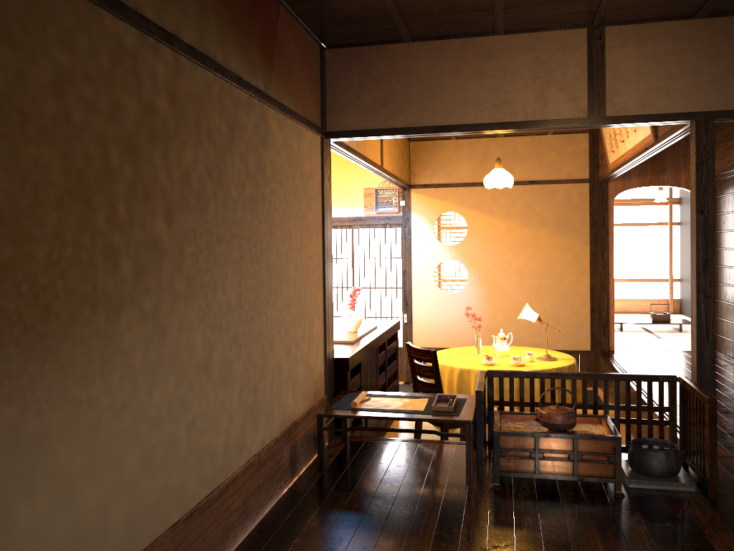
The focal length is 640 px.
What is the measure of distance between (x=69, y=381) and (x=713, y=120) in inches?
144

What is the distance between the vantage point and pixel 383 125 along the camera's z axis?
4134mm

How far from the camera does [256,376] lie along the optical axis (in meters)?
3.02

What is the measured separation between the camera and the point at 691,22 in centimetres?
374

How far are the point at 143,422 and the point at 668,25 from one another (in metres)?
3.58

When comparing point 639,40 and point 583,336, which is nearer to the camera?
point 639,40

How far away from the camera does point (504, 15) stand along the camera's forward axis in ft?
12.0

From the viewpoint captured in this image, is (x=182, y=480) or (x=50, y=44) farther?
(x=182, y=480)

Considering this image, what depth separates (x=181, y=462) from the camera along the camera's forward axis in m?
2.31

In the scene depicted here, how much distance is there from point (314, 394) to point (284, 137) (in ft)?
5.18

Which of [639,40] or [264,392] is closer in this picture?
[264,392]

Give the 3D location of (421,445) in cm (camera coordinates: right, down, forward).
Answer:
(35, 121, 410)

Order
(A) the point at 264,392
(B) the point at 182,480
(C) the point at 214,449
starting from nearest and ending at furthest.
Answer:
(B) the point at 182,480
(C) the point at 214,449
(A) the point at 264,392

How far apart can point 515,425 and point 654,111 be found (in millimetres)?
2028

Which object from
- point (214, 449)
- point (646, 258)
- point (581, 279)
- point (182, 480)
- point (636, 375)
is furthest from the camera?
point (646, 258)

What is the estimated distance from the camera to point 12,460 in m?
1.52

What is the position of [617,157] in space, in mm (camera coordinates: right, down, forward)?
(2423, -963, 6146)

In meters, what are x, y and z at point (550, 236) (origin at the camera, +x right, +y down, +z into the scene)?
(2.21, -0.25, 7.67)

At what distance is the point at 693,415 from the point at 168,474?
2.81 metres

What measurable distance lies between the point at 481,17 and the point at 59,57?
263cm

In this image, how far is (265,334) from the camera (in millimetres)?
3138

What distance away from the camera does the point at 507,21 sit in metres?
3.77

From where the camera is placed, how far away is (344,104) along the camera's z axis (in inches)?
165
